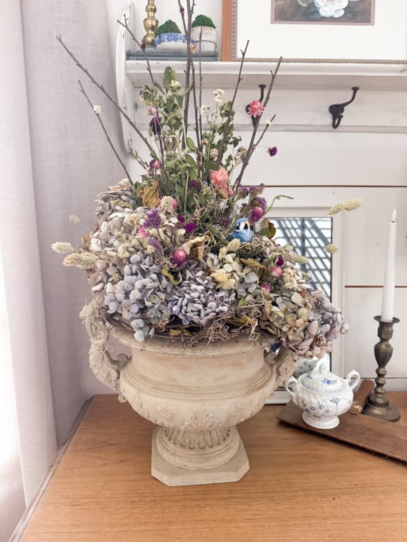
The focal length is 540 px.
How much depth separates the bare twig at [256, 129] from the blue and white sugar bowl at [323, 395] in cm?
~16.6 cm
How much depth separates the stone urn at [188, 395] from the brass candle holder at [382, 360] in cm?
~24.1 cm
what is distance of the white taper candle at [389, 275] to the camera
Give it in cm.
~107.1 cm
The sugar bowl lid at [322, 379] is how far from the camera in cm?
~103.5 cm
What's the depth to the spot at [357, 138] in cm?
~117.2 cm
